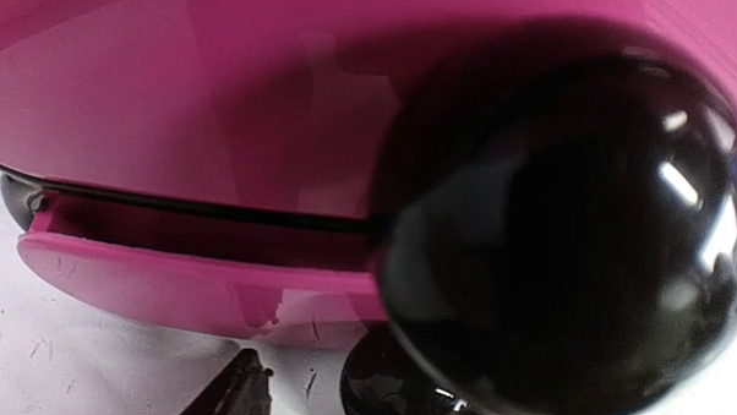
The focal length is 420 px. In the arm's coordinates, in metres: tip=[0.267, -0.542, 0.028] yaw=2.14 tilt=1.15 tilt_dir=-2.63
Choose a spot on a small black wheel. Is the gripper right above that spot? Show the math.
Small black wheel: pixel (410, 409)
Going straight down, the gripper lands at: (377, 373)
Error right in the image ≈ 0.003 m
Error up in the image ≈ -0.012 m
Image right, in the arm's axes = (cos(yaw), sin(yaw)) = (cos(2.14), sin(2.14)) = (-0.539, 0.842)
Image up, in the arm's axes = (-sin(yaw), cos(yaw)) = (-0.842, -0.539)
Move = error right × image right + error up × image up = 0.003 × (-0.539, 0.842) + (-0.012) × (-0.842, -0.539) = (0.008, 0.009) m
Goal = tip + move = (0.267, -0.542) + (0.008, 0.009) = (0.275, -0.533) m
Length of the move = √(0.008² + 0.009²) = 0.012 m
Lined up (within 0.02 m)? 0.012 < 0.02, so yes
